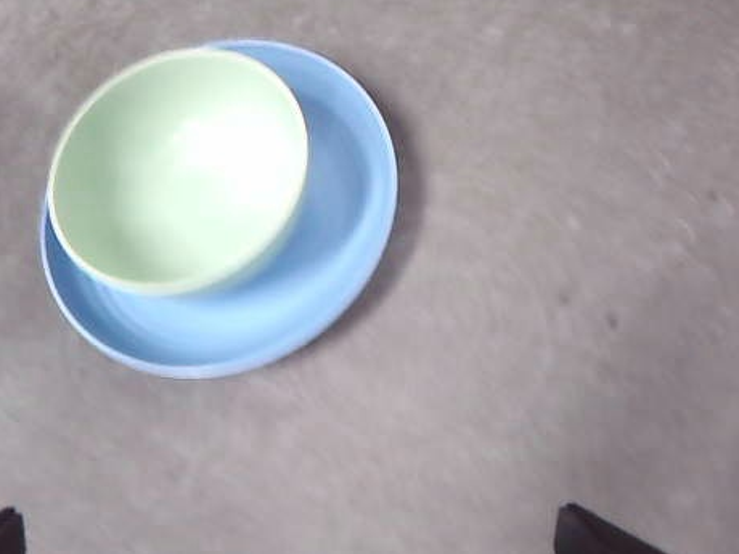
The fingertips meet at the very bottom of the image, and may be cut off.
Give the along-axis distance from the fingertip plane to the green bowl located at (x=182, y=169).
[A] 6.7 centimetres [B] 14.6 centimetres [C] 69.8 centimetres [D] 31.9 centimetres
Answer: D
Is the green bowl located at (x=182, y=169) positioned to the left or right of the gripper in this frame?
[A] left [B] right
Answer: A
